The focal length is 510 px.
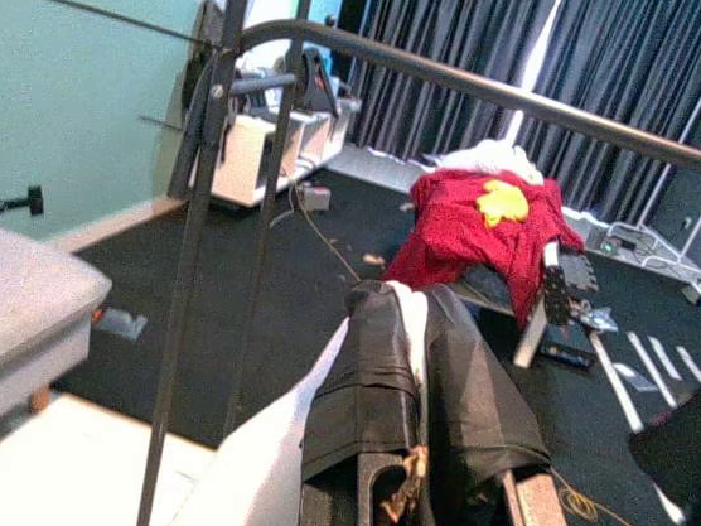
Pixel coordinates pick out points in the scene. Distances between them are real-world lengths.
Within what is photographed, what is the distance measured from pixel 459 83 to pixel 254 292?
1.611 feet

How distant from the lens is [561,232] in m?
1.608

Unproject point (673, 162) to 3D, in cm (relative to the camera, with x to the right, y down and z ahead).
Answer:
(31.4, -9.8, 49.0)

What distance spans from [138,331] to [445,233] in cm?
91.9

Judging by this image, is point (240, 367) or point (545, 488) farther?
point (240, 367)

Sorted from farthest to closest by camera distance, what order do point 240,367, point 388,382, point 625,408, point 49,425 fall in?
point 625,408
point 49,425
point 240,367
point 388,382

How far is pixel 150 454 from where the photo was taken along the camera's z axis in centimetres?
61.8

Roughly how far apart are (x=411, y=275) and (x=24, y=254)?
101.3 cm

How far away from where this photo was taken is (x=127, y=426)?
44.76 inches

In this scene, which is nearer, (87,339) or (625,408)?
(87,339)

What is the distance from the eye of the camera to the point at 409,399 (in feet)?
0.227

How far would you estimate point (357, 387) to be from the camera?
7.0 cm

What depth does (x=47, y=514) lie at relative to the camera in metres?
0.921

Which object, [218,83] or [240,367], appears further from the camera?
[240,367]

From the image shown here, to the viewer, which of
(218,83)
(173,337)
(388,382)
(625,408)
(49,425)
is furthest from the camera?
(625,408)

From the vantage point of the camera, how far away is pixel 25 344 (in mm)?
859

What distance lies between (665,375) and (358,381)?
90.48 inches

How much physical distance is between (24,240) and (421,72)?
3.094 feet

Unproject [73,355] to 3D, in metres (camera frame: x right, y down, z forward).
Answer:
(-0.562, 0.186, 1.045)

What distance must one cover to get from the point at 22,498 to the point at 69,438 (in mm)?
150

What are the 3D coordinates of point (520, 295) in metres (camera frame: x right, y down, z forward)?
(0.487, 0.094, 1.471)

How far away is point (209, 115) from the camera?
476mm

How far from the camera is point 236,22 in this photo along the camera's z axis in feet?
1.519
